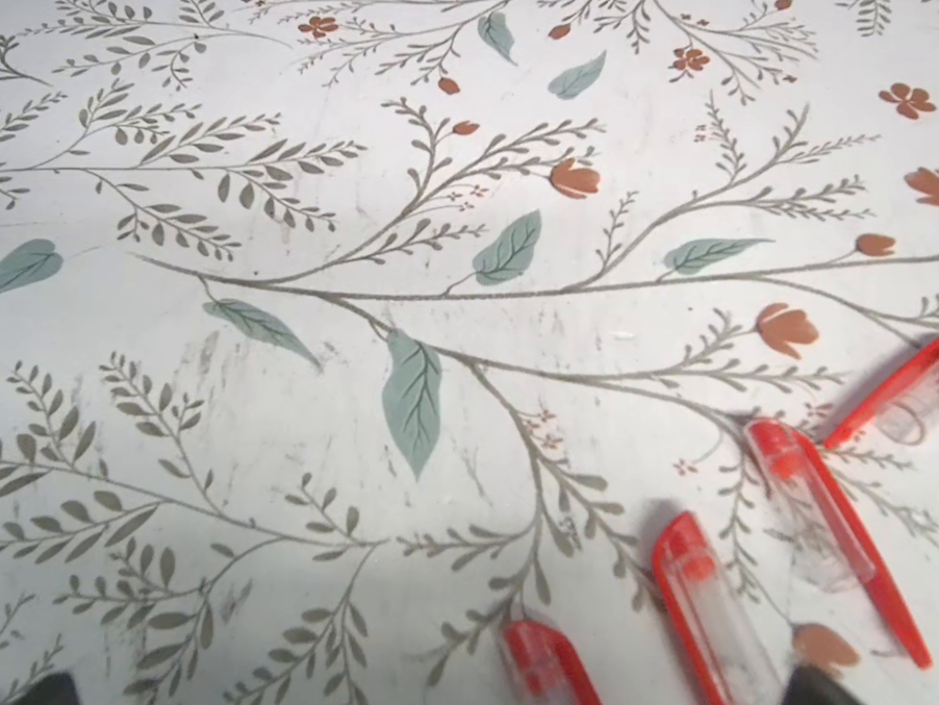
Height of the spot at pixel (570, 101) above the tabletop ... 0 millimeters
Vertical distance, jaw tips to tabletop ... 46 millimeters
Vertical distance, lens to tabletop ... 152 millimeters
